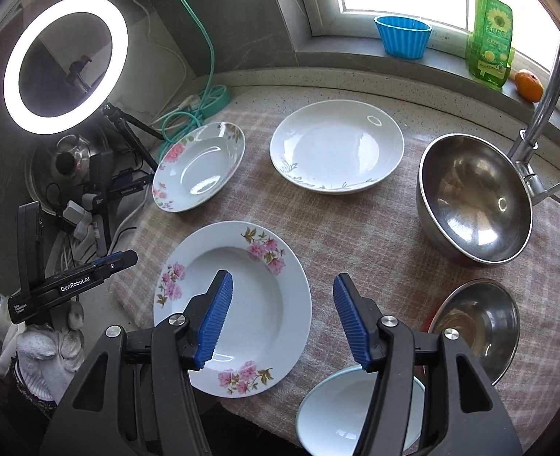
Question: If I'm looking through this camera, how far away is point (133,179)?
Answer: ~19.2in

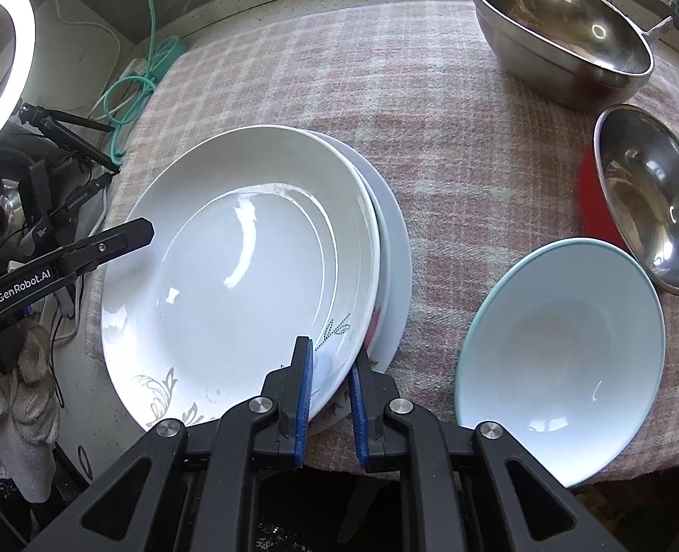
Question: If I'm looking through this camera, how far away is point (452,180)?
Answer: ~6.7in

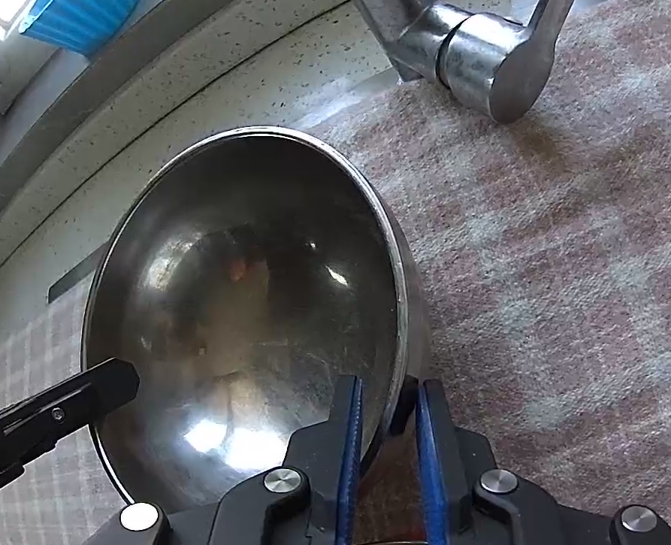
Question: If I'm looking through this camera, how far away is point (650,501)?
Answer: ~4.9in

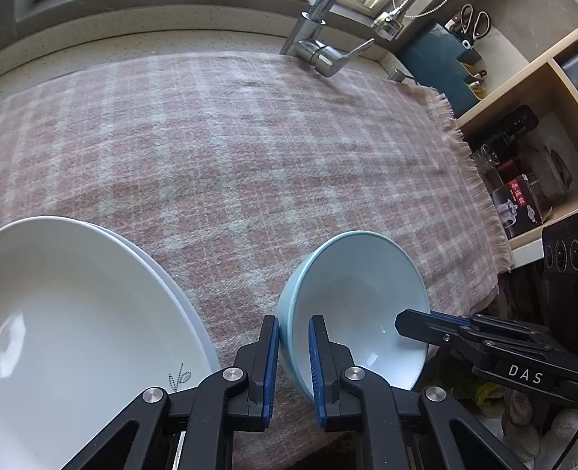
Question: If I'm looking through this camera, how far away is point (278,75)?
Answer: ~11.4in

